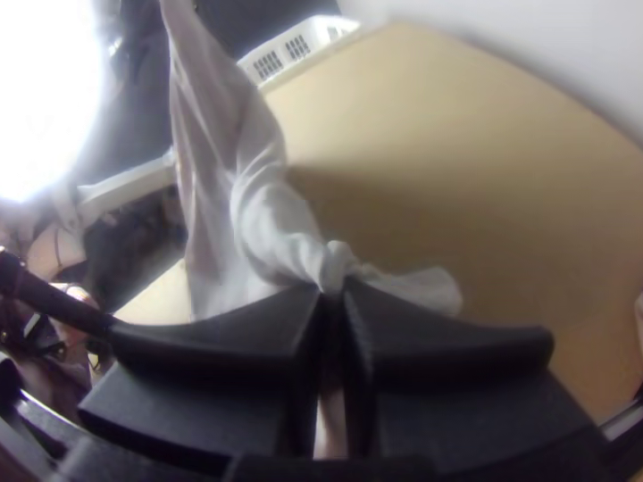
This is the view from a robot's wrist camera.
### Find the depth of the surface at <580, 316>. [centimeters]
26.5 cm

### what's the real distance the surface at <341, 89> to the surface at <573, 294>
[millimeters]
611 mm

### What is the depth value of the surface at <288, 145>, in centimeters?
60.7 cm

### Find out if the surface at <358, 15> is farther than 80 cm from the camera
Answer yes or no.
yes

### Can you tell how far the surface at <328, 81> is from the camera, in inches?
26.6 in

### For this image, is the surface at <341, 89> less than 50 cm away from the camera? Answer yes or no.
no

